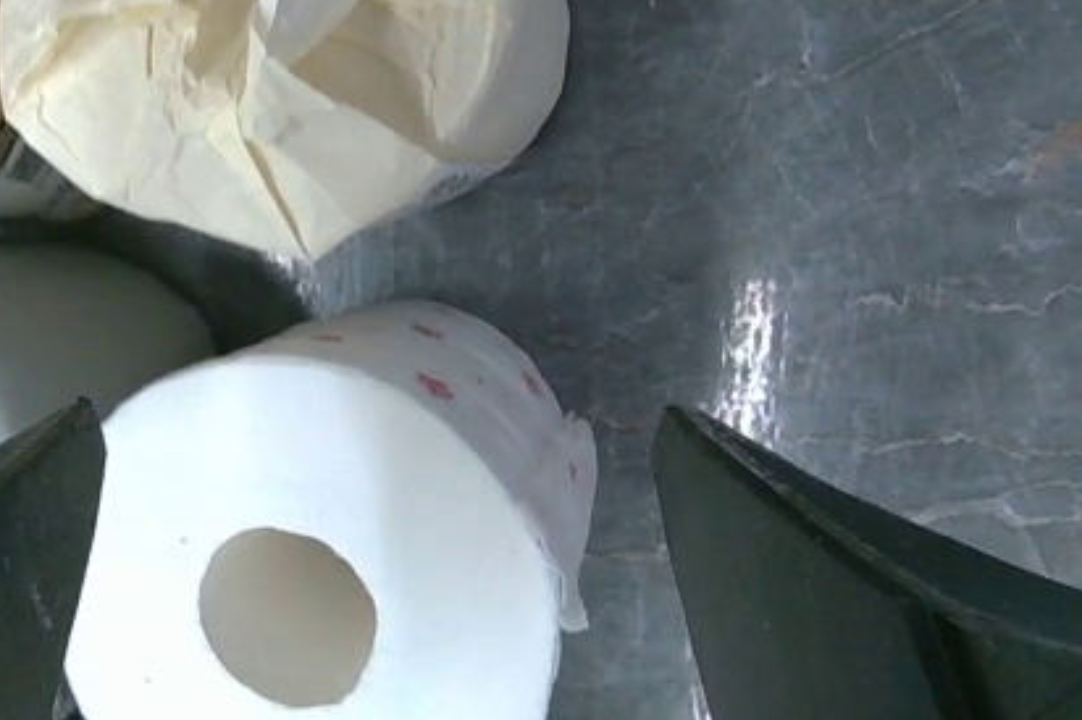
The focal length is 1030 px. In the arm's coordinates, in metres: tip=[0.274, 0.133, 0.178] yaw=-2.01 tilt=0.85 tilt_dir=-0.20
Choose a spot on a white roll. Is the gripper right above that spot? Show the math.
White roll: pixel (329, 626)
Spot straight below the gripper: (522, 330)
Gap right in the image: about -0.029 m
Gap up in the image: about -0.057 m
Image right, in the arm's axes = (cos(yaw), sin(yaw)) = (cos(-2.01), sin(-2.01)) = (-0.425, -0.905)
Image up, in the arm's axes = (-sin(yaw), cos(yaw)) = (0.905, -0.425)
Move = gap right * image right + gap up * image up = -0.029 * (-0.425, -0.905) + (-0.057) * (0.905, -0.425) = (-0.039, 0.050) m
New position = tip + move = (0.274, 0.133) + (-0.039, 0.050) = (0.235, 0.183) m
Distance to move = sqrt((-0.039)^2 + 0.050^2) = 0.063 m
Lined up (within 0.02 m)? 0.063 >= 0.02, so no
